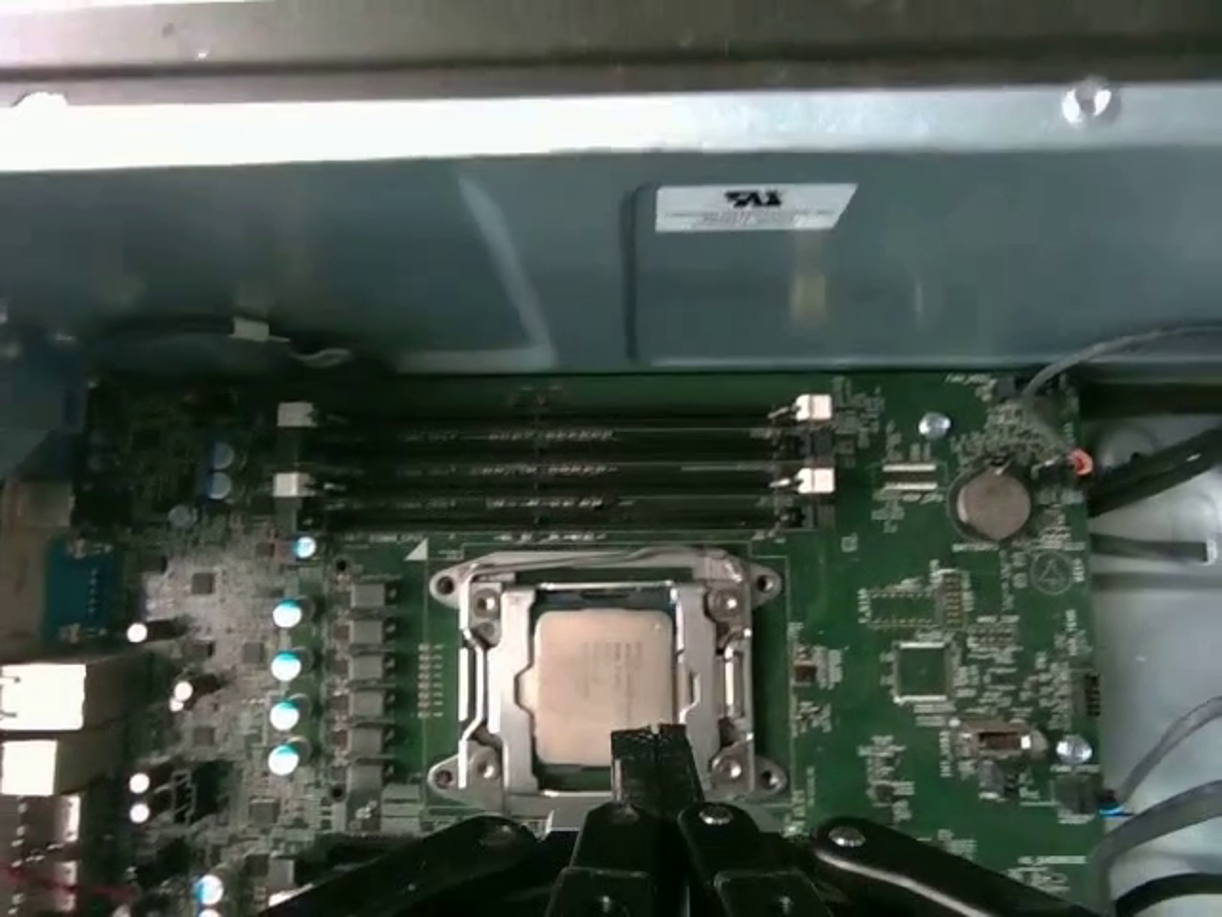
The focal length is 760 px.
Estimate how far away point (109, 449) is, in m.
0.230
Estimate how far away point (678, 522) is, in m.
0.223
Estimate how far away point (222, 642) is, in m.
0.226
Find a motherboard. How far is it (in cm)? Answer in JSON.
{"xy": [405, 593], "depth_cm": 22.6}
